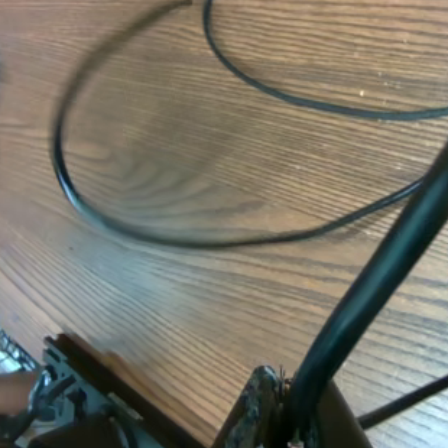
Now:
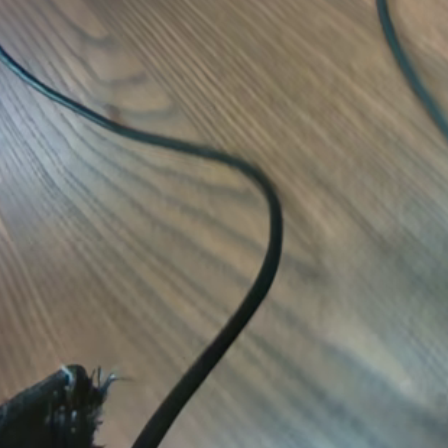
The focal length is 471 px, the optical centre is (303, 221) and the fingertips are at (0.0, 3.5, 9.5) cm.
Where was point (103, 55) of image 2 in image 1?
[114, 164]
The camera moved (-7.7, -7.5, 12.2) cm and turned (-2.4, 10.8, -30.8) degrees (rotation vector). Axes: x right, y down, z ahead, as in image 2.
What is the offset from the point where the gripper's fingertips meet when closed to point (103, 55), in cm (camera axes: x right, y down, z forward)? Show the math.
Same point in image 1: (114, 164)
Lens distortion: small
With the camera's turn undone = (114, 164) rotated by (2.4, -10.8, 30.8) degrees = (73, 16)
Parallax in y = 16 − 55 = -39 px
Pixels from centre = 16 − 221 = -205 px
Depth = (focal length × move down − pixels from centre × move ahead) / parallax = (471 × (-7.5) − (-205) × 12.2) / (-39) = (-3532.5 − (-2501)) / (-39) = -1031.5 / (-39) = 26.4 cm
Right of the camera = (x − centre x) × depth / focal length = (103 − 303) × 26.4 / 471 = -11.2 cm
Down from the camera = (y − centre y) × depth / focal length = (55 − 221) × 26.4 / 471 = -9.3 cm
From the fingertips = (right, down, depth) − fingertips = (-11.2, -9.3, 26.4) − (0.0, 3.5, 9.5) = (-11.2, -12.8, 16.9) cm
If I closed now, would that point be between the fingertips? no
